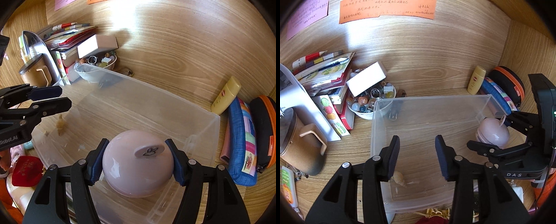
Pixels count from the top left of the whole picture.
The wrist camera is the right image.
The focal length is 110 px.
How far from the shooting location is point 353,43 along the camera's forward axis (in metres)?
0.162

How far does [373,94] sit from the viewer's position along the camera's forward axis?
0.188 m

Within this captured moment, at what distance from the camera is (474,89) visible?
318 mm

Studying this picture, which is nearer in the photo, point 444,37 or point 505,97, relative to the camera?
point 444,37

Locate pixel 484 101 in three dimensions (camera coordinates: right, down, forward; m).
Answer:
(0.163, -0.024, 0.221)

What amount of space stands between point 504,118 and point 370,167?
0.183 meters

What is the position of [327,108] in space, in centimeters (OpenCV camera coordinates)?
(-15.2, -0.5, 13.0)

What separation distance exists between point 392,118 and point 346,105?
4.00 inches

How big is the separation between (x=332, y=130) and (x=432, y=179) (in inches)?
8.14

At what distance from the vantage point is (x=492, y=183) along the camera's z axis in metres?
0.043

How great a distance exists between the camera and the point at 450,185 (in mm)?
145

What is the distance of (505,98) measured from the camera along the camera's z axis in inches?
9.44

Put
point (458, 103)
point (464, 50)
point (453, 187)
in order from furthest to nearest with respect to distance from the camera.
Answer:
point (464, 50)
point (458, 103)
point (453, 187)

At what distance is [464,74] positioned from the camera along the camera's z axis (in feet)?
1.050

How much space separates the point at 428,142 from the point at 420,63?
0.628ft

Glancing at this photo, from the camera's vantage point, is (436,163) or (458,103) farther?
(458,103)

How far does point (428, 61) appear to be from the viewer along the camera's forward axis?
255 millimetres
